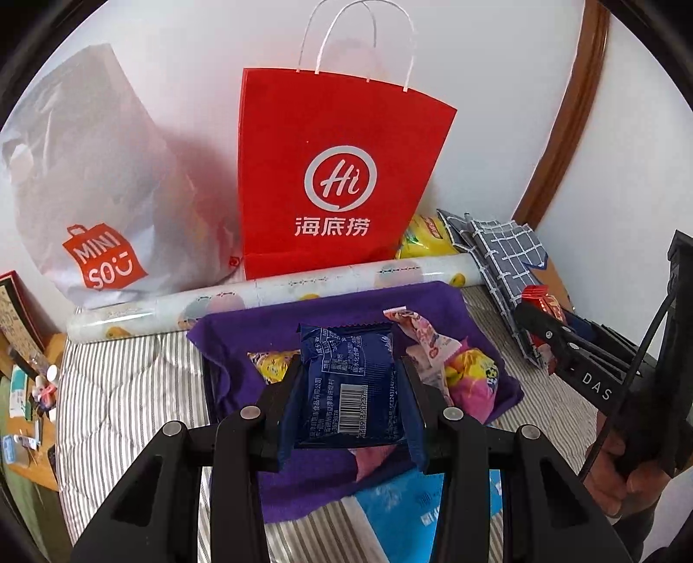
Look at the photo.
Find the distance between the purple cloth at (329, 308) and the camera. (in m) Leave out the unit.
0.322

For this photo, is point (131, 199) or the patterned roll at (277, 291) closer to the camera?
point (131, 199)

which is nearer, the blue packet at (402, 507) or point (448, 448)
point (448, 448)

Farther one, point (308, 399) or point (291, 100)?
point (291, 100)

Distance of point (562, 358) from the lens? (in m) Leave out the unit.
0.112

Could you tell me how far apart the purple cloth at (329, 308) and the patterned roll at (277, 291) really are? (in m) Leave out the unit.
0.066

